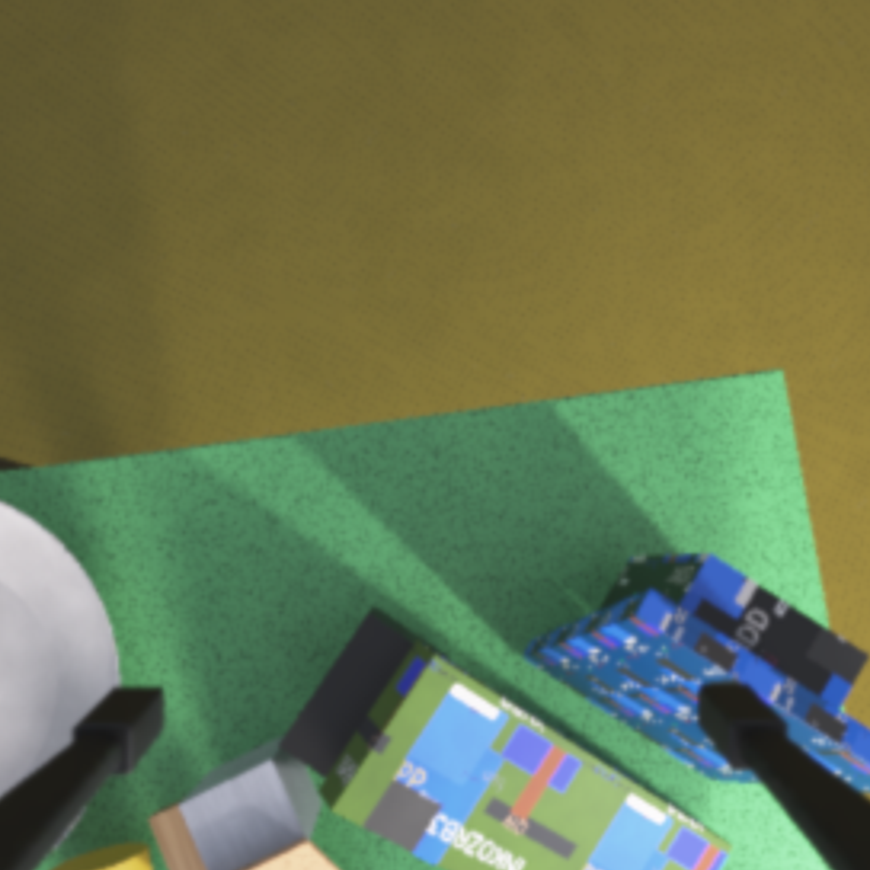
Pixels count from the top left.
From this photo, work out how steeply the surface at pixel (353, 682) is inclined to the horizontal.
~0°.
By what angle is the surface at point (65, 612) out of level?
~27°.
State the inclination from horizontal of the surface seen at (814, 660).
~0°.
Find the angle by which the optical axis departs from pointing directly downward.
~8°.
